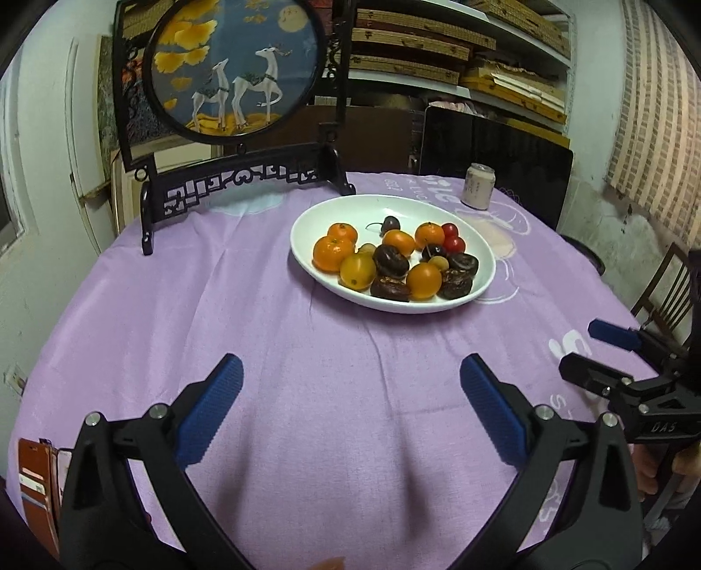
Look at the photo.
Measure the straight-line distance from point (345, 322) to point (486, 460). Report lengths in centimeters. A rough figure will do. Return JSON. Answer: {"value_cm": 18}
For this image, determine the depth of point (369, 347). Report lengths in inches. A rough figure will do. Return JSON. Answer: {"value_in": 9}
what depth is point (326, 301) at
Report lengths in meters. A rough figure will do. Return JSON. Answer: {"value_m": 0.27}
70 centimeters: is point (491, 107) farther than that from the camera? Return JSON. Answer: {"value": true}
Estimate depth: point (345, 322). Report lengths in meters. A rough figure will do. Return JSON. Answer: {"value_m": 0.25}
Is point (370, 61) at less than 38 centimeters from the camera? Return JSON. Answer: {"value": false}
